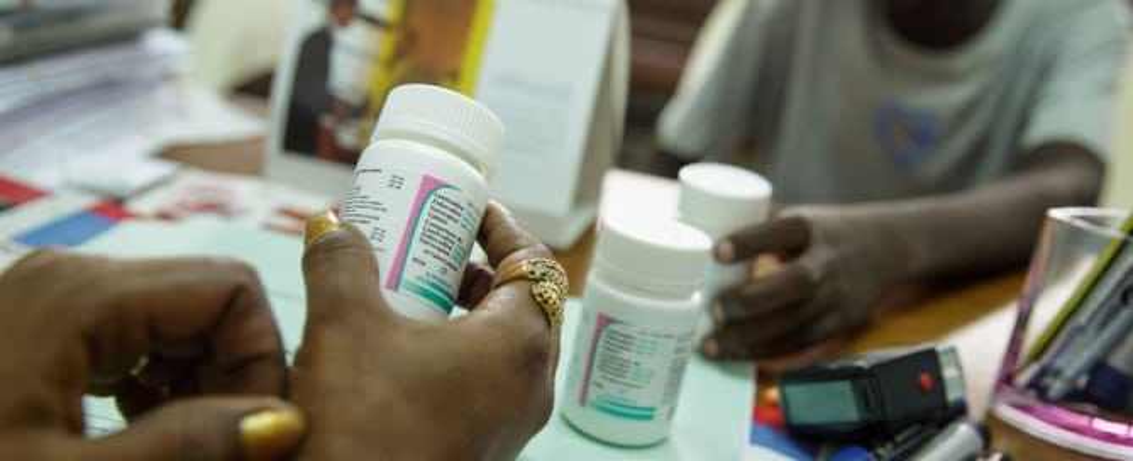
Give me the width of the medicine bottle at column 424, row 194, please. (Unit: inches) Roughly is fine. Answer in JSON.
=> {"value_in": 2}
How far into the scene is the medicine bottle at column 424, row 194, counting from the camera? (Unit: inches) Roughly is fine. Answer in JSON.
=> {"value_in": 17}
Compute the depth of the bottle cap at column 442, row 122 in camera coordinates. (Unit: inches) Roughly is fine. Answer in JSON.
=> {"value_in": 18}
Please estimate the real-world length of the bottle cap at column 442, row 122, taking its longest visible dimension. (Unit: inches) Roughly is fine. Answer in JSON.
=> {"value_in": 2}
